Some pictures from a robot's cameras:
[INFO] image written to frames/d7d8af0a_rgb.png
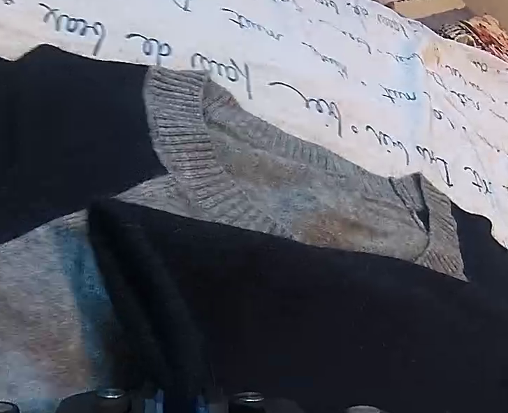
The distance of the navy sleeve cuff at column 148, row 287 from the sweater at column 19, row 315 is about 0.037m.
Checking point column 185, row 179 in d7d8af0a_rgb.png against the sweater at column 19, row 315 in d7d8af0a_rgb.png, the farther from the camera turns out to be point column 185, row 179 in d7d8af0a_rgb.png.
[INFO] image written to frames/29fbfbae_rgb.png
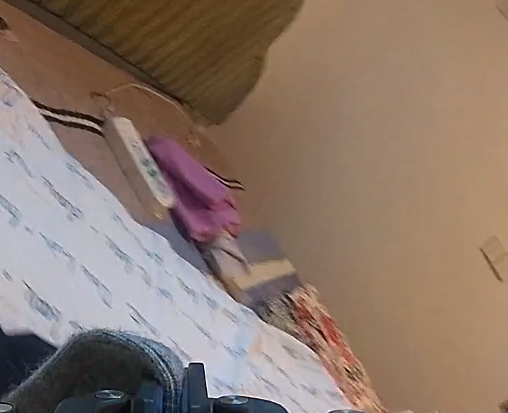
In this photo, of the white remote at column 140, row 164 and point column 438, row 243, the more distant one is point column 438, row 243.
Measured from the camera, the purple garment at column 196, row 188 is 0.935m away.
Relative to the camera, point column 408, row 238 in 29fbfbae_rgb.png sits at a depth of 2.112m.
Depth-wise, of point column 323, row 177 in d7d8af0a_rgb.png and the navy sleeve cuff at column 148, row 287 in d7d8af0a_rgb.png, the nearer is the navy sleeve cuff at column 148, row 287 in d7d8af0a_rgb.png.
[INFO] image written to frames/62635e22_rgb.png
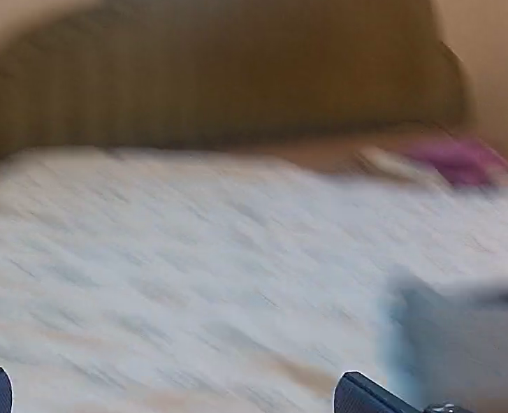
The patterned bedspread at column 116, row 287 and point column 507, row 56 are 2.221m apart.
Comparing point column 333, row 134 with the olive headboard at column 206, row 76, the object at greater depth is point column 333, row 134.
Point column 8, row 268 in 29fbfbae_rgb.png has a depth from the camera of 0.317m.
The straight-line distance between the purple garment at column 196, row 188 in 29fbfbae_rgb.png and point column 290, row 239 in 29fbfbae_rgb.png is 1.277m.
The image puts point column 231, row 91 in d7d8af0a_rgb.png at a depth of 0.270m.
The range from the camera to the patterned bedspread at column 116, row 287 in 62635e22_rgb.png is 0.435m.
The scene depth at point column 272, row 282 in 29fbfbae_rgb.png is 1.344m.
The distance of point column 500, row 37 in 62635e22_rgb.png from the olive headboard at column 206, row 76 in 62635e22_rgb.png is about 1.619m.
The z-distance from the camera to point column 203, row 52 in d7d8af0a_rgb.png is 0.276m.
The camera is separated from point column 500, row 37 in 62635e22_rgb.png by 2.102m.
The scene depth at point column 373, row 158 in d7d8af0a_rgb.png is 0.308m.
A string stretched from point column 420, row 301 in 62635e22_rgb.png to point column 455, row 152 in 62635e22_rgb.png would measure 0.830m.
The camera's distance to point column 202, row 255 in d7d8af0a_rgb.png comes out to 0.166m.
